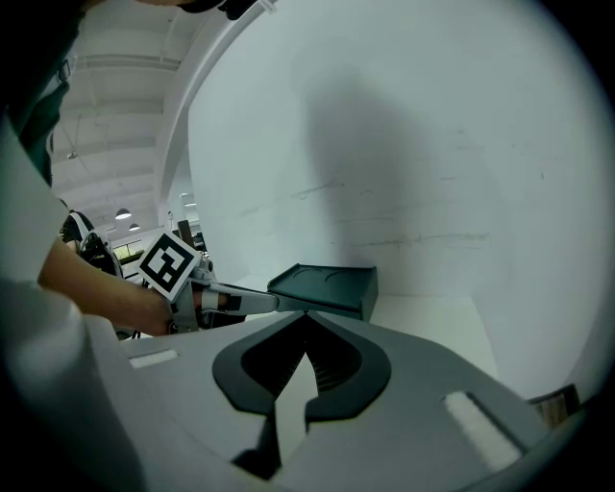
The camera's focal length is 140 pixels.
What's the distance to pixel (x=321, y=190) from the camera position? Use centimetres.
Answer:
35.3
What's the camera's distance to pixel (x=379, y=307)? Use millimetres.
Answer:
302
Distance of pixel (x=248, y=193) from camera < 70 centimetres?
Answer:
yes
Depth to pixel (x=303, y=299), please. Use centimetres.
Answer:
29.3
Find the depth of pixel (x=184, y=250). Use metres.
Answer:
0.144
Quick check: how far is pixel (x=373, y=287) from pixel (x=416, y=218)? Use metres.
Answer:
0.173
